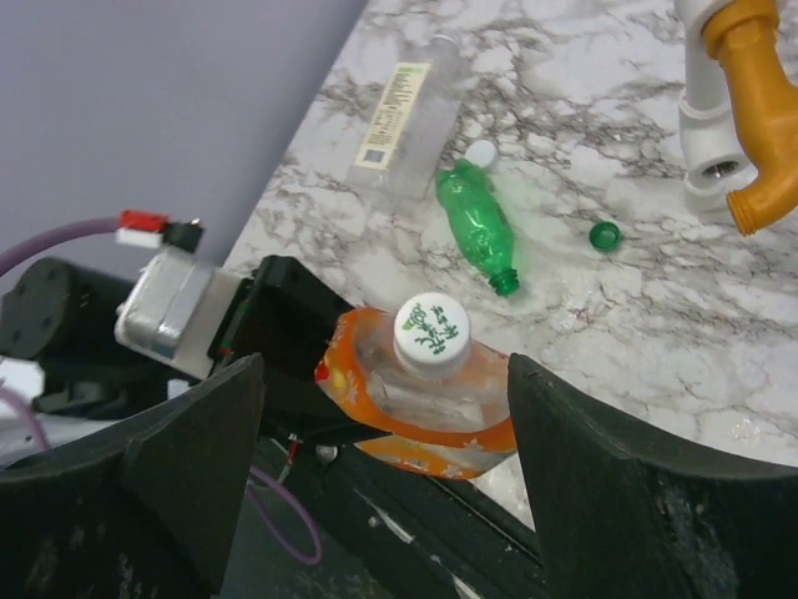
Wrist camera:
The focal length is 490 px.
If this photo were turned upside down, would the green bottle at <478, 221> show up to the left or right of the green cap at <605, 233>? right
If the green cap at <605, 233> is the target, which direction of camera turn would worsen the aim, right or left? left
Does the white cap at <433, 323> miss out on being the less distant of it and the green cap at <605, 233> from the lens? no
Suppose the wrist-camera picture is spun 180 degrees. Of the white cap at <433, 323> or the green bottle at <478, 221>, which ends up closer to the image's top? the white cap
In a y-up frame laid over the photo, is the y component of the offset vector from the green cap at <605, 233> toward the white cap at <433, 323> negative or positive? negative
